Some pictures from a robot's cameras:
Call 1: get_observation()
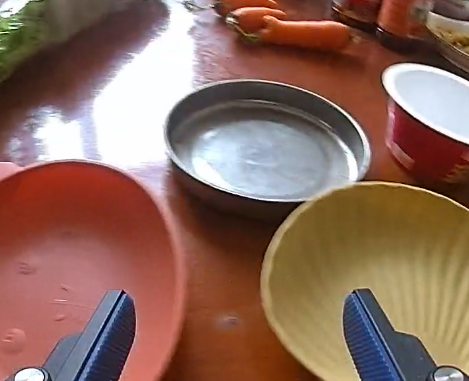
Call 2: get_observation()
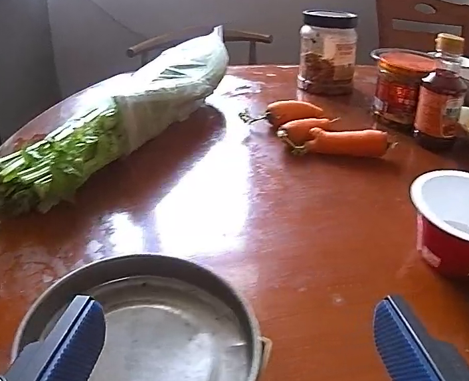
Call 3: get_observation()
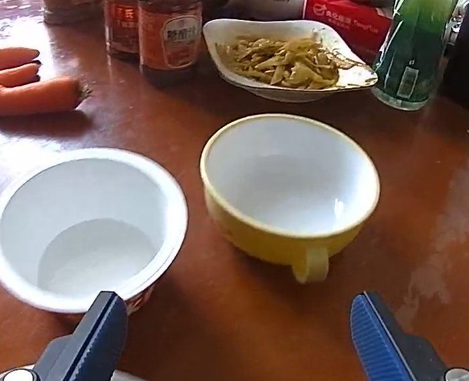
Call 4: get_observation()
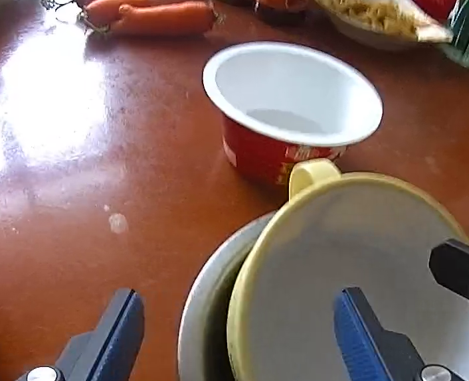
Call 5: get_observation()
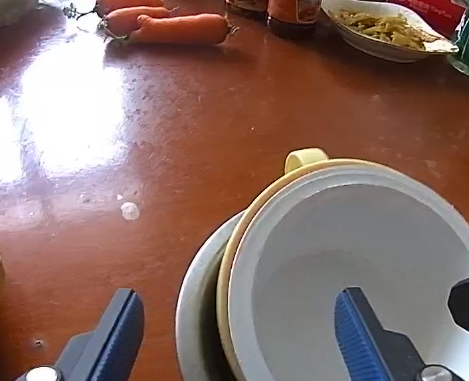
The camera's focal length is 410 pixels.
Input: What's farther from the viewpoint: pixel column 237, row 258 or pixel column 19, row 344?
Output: Pixel column 19, row 344
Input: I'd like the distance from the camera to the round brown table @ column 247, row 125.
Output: 309mm
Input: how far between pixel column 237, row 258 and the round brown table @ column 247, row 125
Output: 196mm
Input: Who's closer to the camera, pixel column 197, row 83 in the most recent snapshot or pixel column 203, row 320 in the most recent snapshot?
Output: Pixel column 203, row 320 in the most recent snapshot
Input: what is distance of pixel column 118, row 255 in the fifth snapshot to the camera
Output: 211mm
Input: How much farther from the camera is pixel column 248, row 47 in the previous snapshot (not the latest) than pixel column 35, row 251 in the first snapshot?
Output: 62mm
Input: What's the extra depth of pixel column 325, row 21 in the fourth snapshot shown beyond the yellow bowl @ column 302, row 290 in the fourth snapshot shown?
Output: 315mm
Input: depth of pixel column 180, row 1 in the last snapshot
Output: 514mm
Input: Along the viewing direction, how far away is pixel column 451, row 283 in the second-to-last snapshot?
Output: 132mm
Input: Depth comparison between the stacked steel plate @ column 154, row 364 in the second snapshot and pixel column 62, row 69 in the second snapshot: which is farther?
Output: Pixel column 62, row 69 in the second snapshot
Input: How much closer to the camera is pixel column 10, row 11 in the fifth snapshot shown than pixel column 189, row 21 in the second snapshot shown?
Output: 967mm
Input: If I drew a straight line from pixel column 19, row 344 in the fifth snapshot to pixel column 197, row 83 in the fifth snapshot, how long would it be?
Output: 257mm
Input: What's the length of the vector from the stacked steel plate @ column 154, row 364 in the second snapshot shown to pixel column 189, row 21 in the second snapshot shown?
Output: 1363mm
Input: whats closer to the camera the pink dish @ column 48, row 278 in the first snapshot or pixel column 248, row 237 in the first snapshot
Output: The pink dish @ column 48, row 278 in the first snapshot
